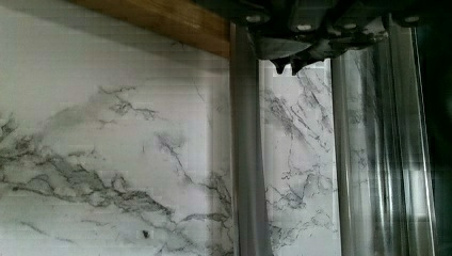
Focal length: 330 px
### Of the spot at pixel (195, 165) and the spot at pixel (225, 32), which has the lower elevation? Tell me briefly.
It's the spot at pixel (195, 165).

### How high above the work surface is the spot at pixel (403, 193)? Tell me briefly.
It's 1.2 inches up.

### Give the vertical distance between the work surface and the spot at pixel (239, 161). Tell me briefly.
Its height is 1.3 inches.

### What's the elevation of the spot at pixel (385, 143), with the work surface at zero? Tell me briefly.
It's 0.8 inches up.

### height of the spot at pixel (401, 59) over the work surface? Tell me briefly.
Its height is 1.5 inches.

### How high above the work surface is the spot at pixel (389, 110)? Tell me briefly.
Its height is 1.0 inches.

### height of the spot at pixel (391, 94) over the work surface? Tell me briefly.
It's 1.1 inches up.

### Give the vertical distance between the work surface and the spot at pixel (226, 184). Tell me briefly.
Its height is 0.0 inches.

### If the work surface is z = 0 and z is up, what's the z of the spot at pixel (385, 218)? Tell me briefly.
Its height is 0.6 inches.

